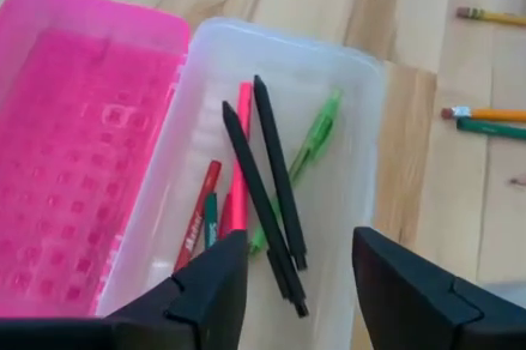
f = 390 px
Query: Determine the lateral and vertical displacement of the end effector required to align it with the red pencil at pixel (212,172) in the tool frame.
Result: 47 mm to the left; 27 mm down
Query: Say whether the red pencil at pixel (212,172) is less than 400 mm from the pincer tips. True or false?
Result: true
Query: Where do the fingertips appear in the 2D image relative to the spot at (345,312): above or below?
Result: above
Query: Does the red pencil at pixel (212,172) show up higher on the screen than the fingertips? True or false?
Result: true
